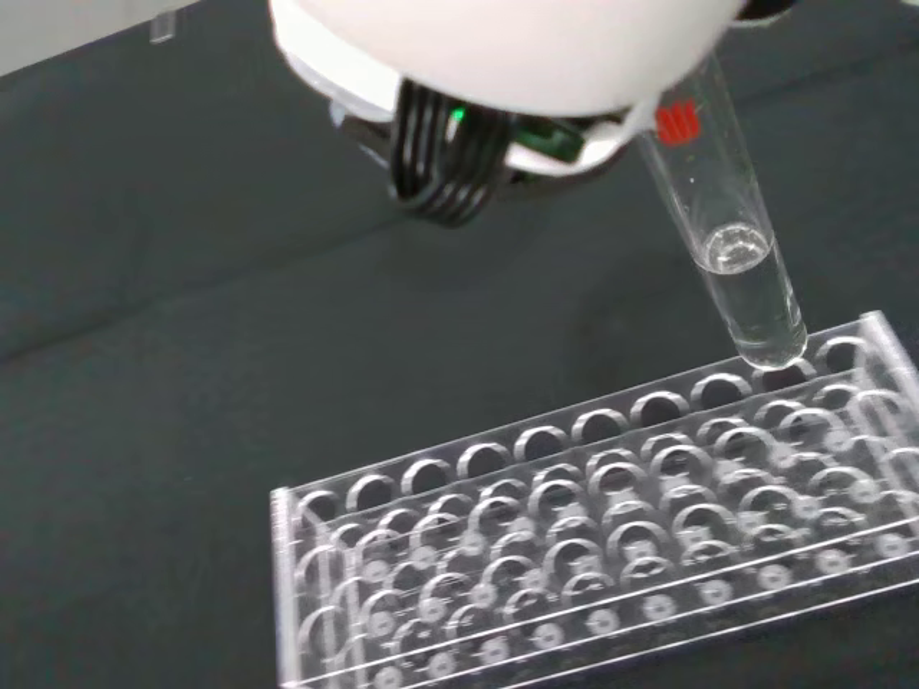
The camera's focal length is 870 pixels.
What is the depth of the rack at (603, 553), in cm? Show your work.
True span ~ 10.9 cm
Edge pixels: (564, 410), (635, 657)
Span in the image = sqrt((635 - 564)**2 + (657 - 410)**2) = 257 px
Depth = focal length * true span / span in the image = 870 * 10.9 / 257 = 36.9 cm
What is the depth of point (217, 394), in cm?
49.6
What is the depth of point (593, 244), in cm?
48.1
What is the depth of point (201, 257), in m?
0.564
